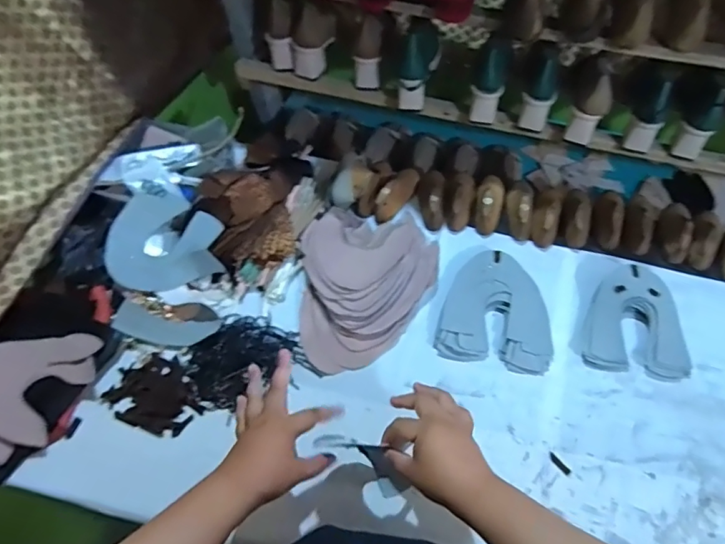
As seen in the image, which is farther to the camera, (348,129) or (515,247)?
(348,129)

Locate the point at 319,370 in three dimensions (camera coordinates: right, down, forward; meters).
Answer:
(-0.063, 0.154, 0.785)

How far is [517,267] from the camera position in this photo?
32.35 inches

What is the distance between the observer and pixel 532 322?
77.3cm

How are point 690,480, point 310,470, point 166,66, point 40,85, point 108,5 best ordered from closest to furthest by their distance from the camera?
point 310,470 → point 690,480 → point 40,85 → point 108,5 → point 166,66

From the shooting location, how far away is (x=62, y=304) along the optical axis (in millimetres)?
876

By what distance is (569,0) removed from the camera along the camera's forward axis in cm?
70.2

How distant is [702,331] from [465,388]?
0.404 meters

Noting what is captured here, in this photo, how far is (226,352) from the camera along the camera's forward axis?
2.575 ft

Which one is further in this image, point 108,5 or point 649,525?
point 108,5

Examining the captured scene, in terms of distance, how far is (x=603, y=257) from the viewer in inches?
33.32

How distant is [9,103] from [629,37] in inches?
36.82

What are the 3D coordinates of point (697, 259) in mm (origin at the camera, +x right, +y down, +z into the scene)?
(587, -21, 814)

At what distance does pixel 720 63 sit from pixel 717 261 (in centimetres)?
32.7

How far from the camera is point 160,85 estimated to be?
1144 millimetres

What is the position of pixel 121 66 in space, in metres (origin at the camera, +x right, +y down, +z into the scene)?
(-0.472, -0.409, 1.061)

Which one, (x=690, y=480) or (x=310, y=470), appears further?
(x=690, y=480)

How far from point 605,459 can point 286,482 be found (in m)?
0.446

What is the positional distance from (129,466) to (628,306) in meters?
0.788

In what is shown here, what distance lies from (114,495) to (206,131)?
25.35 inches

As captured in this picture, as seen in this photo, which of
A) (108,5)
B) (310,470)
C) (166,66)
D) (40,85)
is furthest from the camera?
(166,66)

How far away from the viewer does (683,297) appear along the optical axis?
78.0cm

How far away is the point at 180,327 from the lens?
2.762ft
